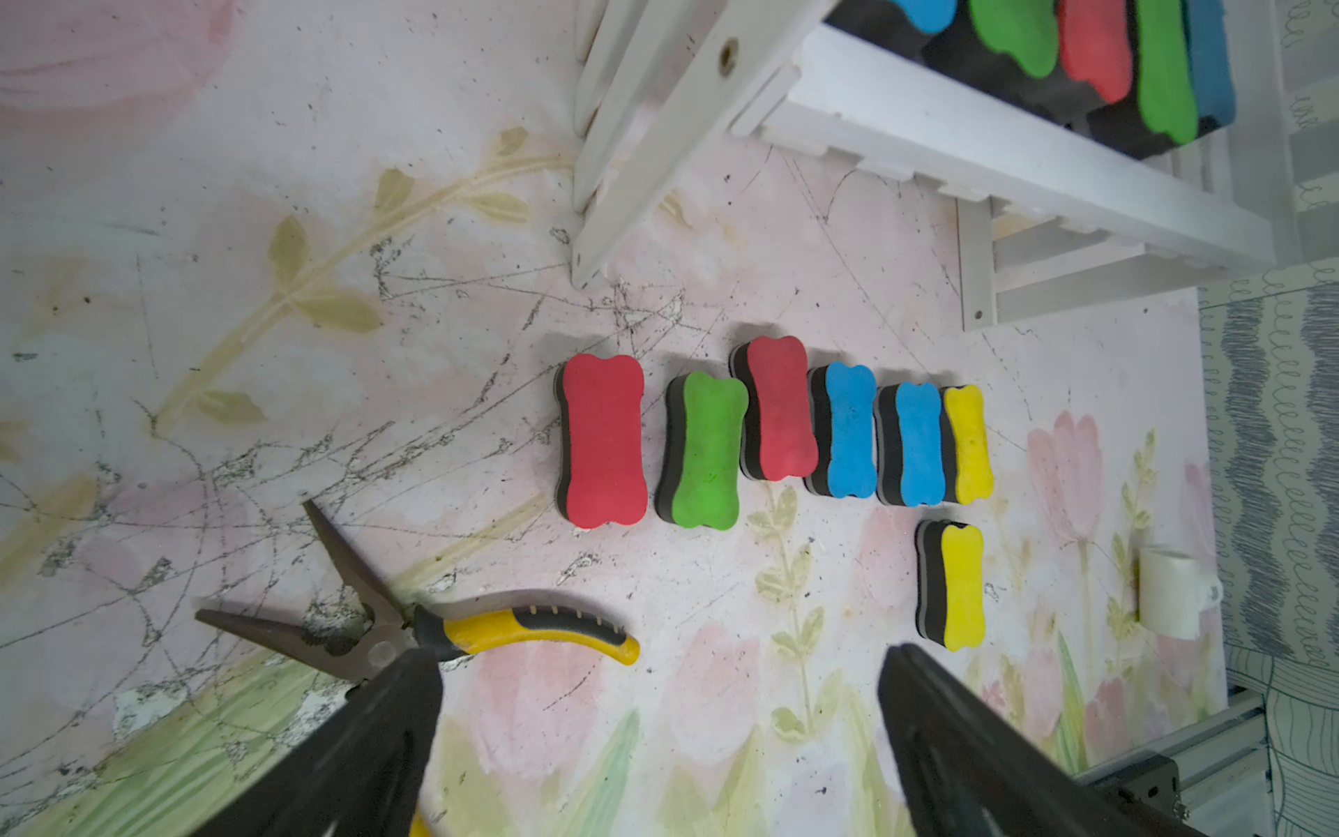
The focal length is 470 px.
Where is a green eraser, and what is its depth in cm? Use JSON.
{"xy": [704, 402], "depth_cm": 23.1}
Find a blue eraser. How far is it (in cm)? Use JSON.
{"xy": [909, 405], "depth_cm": 28.8}
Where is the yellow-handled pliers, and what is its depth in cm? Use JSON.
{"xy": [351, 660], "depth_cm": 17.3}
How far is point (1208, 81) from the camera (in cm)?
16.8
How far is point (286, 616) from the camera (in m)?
0.17
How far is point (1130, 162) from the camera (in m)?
0.16
